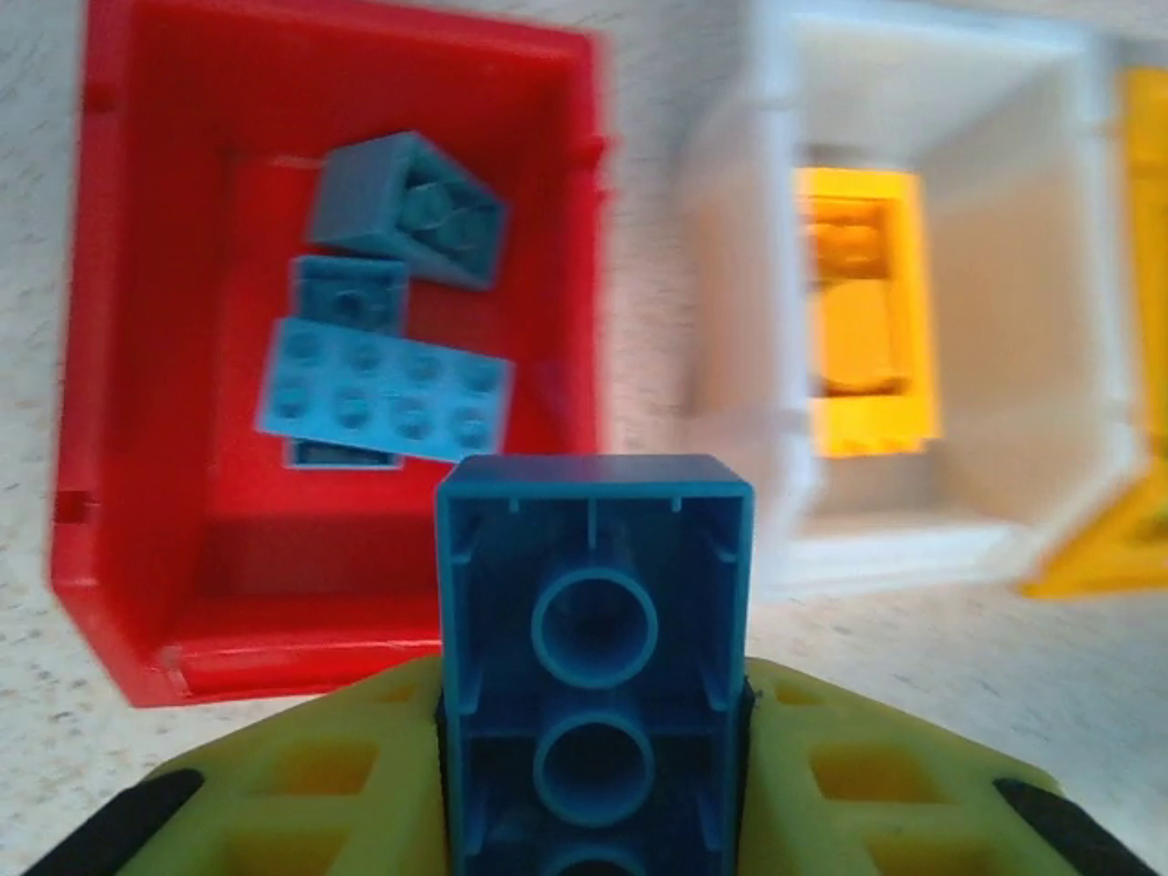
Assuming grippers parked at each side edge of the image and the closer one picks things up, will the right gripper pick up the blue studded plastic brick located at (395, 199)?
No

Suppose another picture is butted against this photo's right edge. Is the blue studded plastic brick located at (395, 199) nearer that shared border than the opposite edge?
No

